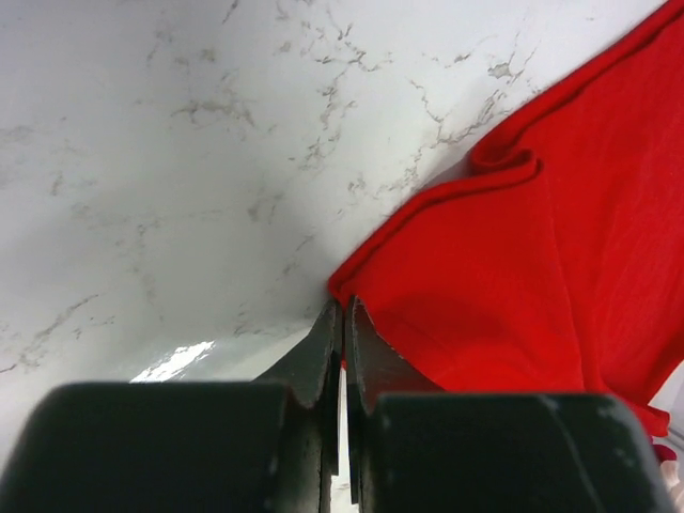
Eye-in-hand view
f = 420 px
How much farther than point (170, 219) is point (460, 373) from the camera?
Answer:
That's about 0.088 meters.
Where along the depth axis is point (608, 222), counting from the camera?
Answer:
I'd say 0.240 meters.
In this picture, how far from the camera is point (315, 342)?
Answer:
About 0.102 meters from the camera.
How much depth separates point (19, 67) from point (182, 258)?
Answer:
Something like 0.034 meters.
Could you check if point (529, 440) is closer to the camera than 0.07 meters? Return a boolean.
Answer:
true
